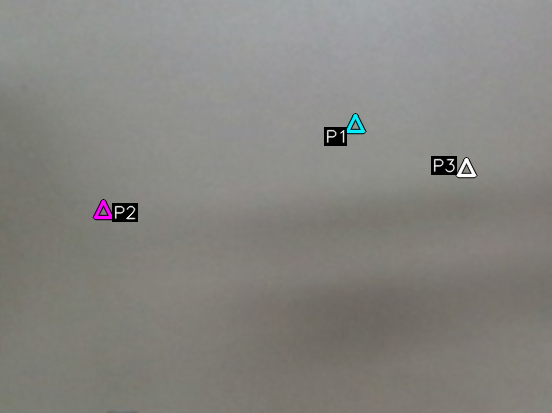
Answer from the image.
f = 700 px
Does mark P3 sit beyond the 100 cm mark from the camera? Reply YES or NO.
NO

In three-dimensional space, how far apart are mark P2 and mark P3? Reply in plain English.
Best guess: 29.2 cm.

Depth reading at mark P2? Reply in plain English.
Approximately 58.8 cm.

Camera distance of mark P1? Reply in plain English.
Roughly 53.9 cm from the viewpoint.

